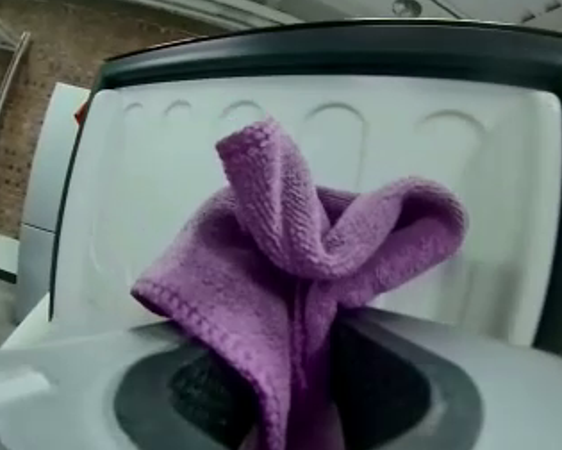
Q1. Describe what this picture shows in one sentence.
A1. A purple cloth is held between two gripper fingers in front of a large whitish panel with a dark edge.

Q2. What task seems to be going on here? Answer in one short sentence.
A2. A gripper is picking up or moving a purple cloth.

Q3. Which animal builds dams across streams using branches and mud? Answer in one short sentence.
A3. Beavers build dams from branches and mud.

Q4. How much distance separates the camera from the surface at (x=416, y=149)?
A4. about 0.107 m

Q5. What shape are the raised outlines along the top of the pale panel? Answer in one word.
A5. Arched

